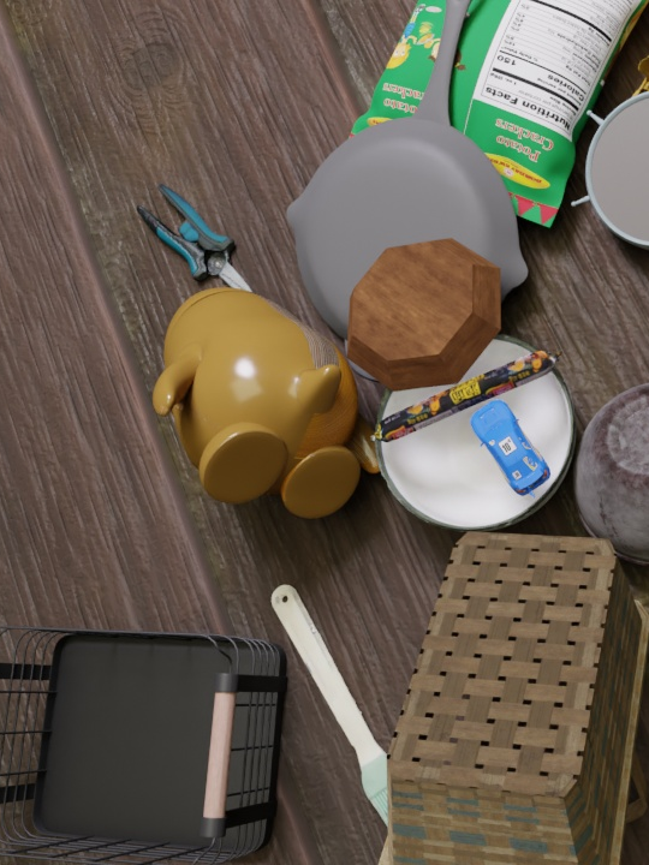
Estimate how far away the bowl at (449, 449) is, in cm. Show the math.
Opposite edges: (374, 444), (575, 444)
Real size across the line of sight ≈ 15.4 cm
Apparent size = 575 - 374 = 201 px
Focal length ≈ 1100 px
Depth = focal length * real size / apparent size = 1100 * 15.4 / 201 = 84.3 cm
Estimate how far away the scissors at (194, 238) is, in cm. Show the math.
Opposite edges: (158, 187), (252, 291)
Real size across the line of sight ≈ 12.5 cm
Apparent size = sqrt((252 - 158)^2 + (291 - 187)^2) = 140 px
Depth = focal length * real size / apparent size = 1100 * 12.5 / 140 = 98.2 cm
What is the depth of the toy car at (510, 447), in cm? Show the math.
Opposite edges: (481, 406), (537, 487)
Real size across the line of sight ≈ 6.9 cm
Apparent size = sqrt((537 - 481)^2 + (487 - 406)^2) = 98 px
Depth = focal length * real size / apparent size = 1100 * 6.9 / 98 = 77.4 cm
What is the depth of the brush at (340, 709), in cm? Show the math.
Opposite edges: (275, 588), (388, 818)
Real size across the line of sight ≈ 20.1 cm
Apparent size = sqrt((388 - 275)^2 + (818 - 588)^2) = 256 px
Depth = focal length * real size / apparent size = 1100 * 20.1 / 256 = 86.4 cm
